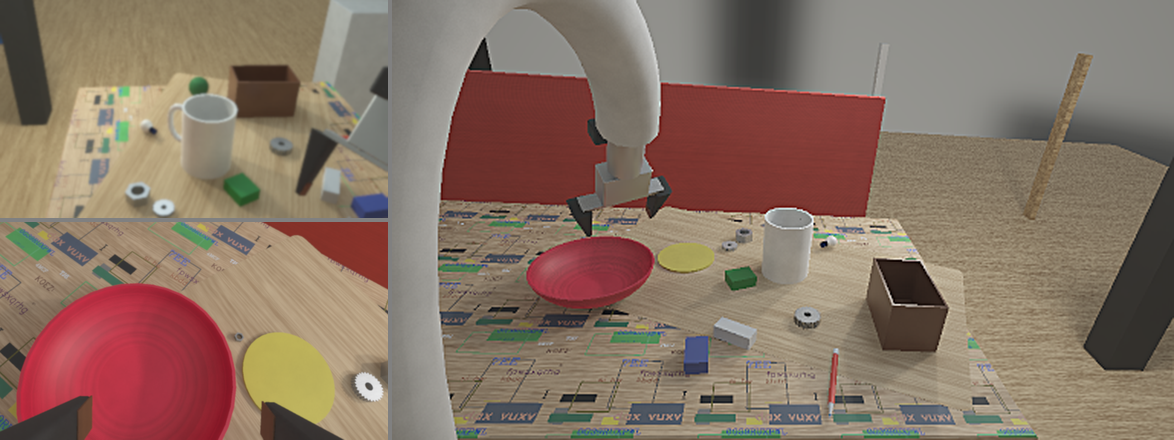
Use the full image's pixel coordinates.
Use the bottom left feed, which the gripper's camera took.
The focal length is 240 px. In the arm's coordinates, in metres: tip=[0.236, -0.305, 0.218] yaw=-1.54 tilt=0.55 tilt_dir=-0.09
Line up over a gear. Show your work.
Gear: at (371, 385)
Going straight down, the gripper lands at: (167, 424)
Gap right in the picture ≈ 0.223 m
Gap up in the picture ≈ 0.046 m
Picture right, in the arm's axes = (cos(yaw), sin(yaw)) = (cos(-1.54), sin(-1.54)) = (0.031, -1.000)
Picture up, in the arm's axes = (-sin(yaw), cos(yaw)) = (1.000, 0.031)
Move = gap right × picture right + gap up × picture up = 0.223 × (0.031, -1.000) + 0.046 × (1.000, 0.031) = (0.053, -0.222) m
New position = tip + move = (0.236, -0.305) + (0.053, -0.222) = (0.289, -0.527) m
Distance to move = √(0.053² + (-0.222)²) = 0.228 m
Lined up before moving (within 0.02 m)? 0.228 ≥ 0.02, so no
